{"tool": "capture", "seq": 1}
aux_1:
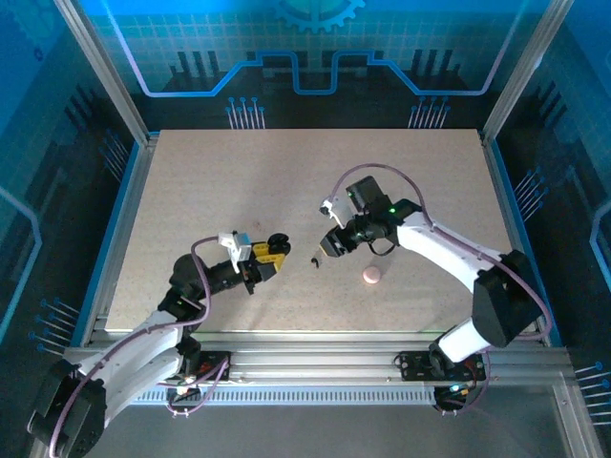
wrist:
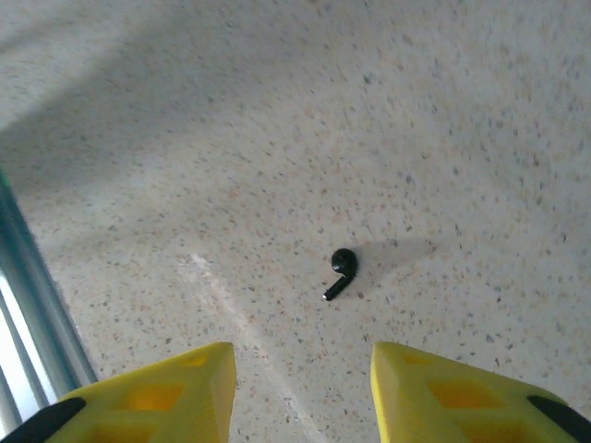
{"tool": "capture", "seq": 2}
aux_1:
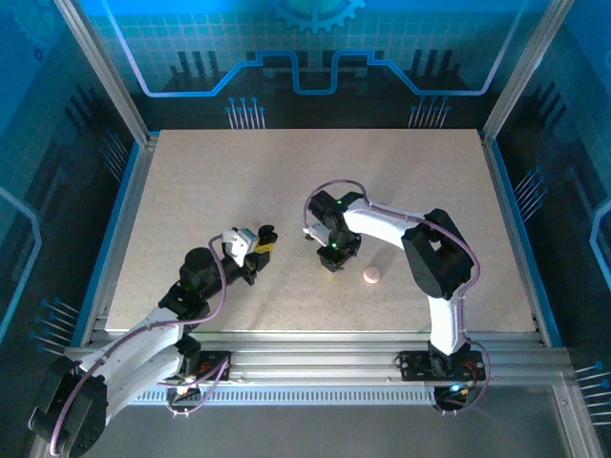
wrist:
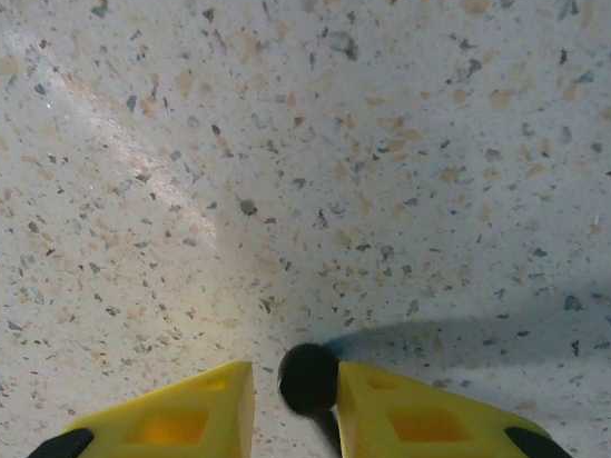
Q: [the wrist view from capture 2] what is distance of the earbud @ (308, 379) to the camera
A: The camera is 10 cm from the earbud @ (308, 379).
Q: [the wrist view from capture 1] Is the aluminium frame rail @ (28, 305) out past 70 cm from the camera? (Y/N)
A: N
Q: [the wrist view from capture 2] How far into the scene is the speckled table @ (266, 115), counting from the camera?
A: Approximately 8 cm.
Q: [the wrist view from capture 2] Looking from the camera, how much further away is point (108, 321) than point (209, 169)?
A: Close to 2 cm.
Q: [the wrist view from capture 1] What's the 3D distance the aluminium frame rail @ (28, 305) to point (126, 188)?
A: That's roughly 13 cm.
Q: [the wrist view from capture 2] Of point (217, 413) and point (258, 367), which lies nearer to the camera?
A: It looks like point (217, 413) is nearer.
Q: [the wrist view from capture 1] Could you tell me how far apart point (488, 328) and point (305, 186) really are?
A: ~13 cm
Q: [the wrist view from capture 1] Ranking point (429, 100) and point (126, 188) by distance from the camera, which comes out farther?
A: Point (126, 188), I'd say.
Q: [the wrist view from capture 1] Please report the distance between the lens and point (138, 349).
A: 26 cm from the camera.
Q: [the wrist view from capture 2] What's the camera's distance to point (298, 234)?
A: Approximately 9 cm.
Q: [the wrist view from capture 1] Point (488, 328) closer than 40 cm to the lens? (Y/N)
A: Y
